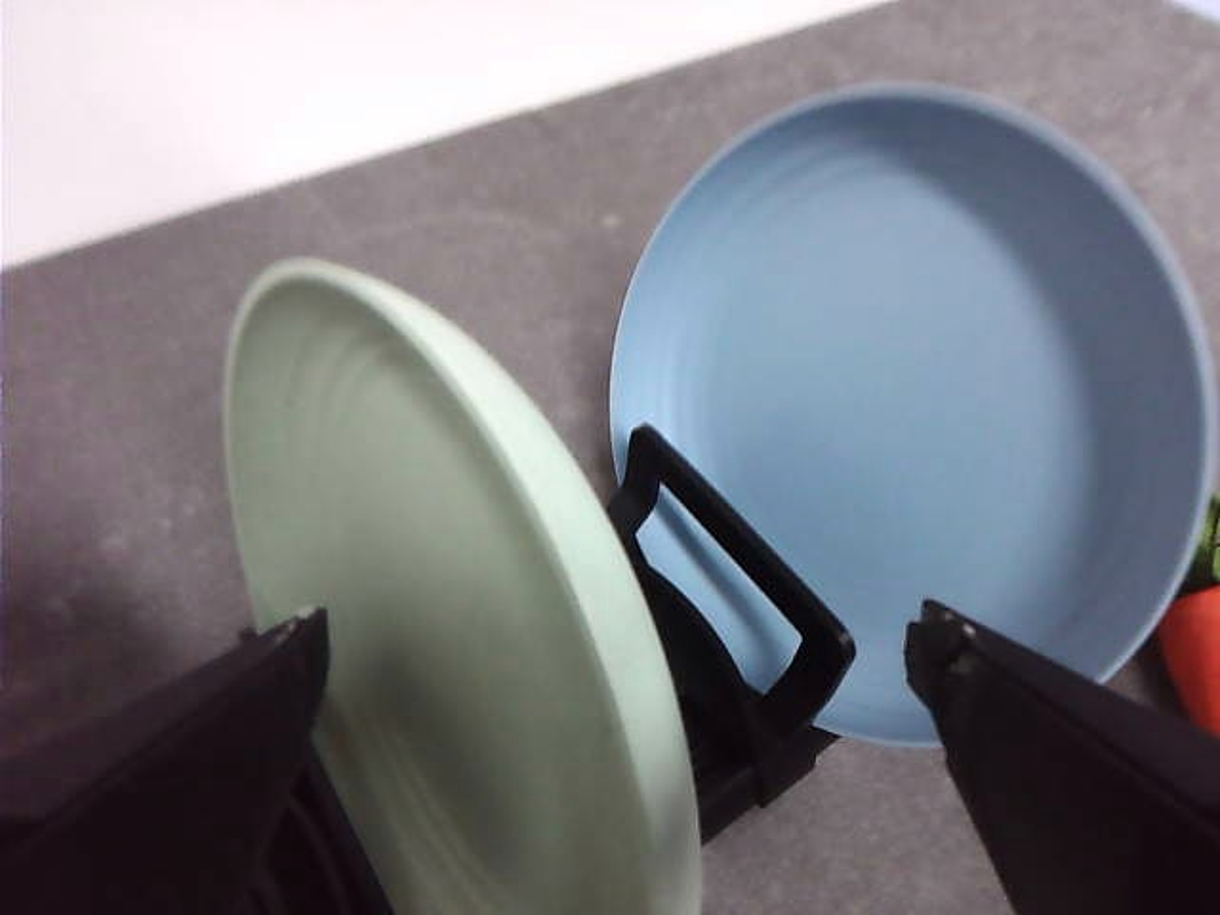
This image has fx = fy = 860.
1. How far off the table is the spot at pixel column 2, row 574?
0.000 m.
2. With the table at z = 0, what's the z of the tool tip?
0.183 m.
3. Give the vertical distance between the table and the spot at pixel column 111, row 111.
0.068 m.
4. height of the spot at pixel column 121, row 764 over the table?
0.231 m.
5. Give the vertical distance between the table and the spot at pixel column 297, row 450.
0.111 m.
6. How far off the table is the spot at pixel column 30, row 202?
0.032 m.
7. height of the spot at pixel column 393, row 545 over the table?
0.112 m.
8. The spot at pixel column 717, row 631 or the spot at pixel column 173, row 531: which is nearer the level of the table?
The spot at pixel column 173, row 531.
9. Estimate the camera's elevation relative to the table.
0.302 m.
